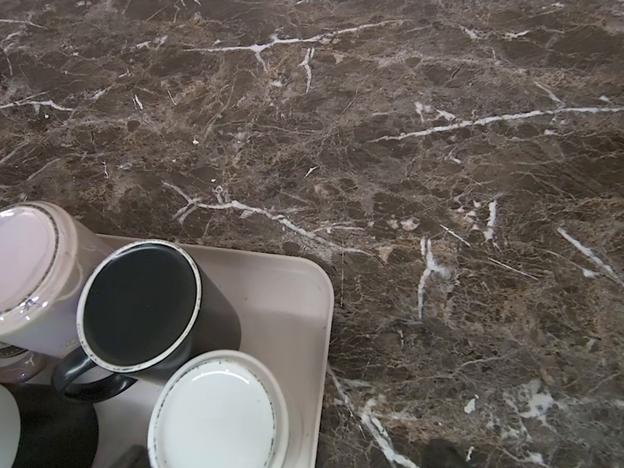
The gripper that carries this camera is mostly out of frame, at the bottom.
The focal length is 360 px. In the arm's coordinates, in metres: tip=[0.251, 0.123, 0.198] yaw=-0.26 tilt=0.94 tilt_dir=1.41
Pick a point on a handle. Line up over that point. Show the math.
Handle: pixel (102, 389)
Going straight down, the gripper lands at: (320, 453)
Offset right in the picture ≈ -0.150 m
Offset up in the picture ≈ 0.039 m
Picture right, in the arm's axes = (cos(yaw), sin(yaw)) = (cos(-0.26), sin(-0.26)) = (0.966, -0.257)
Picture up, in the arm's axes = (-sin(yaw), cos(yaw)) = (0.257, 0.966)
Move = offset right × picture right + offset up × picture up = -0.150 × (0.966, -0.257) + 0.039 × (0.257, 0.966) = (-0.135, 0.076) m
Goal = tip + move = (0.251, 0.123) + (-0.135, 0.076) = (0.116, 0.199) m
Length of the move = √((-0.135)² + 0.076²) = 0.155 m
Already lined up (within 0.02 m)? 0.155 ≥ 0.02, so no
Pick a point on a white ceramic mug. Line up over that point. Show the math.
White ceramic mug: pixel (24, 262)
Going straight down, the gripper lands at: (320, 453)
Offset right in the picture ≈ -0.167 m
Offset up in the picture ≈ 0.096 m
Picture right, in the arm's axes = (cos(yaw), sin(yaw)) = (cos(-0.26), sin(-0.26)) = (0.966, -0.257)
Picture up, in the arm's axes = (-sin(yaw), cos(yaw)) = (0.257, 0.966)
Move = offset right × picture right + offset up × picture up = -0.167 × (0.966, -0.257) + 0.096 × (0.257, 0.966) = (-0.137, 0.136) m
Goal = tip + move = (0.251, 0.123) + (-0.137, 0.136) = (0.114, 0.259) m
Length of the move = √((-0.137)² + 0.136²) = 0.193 m
Already lined up (within 0.02 m)? 0.193 ≥ 0.02, so no
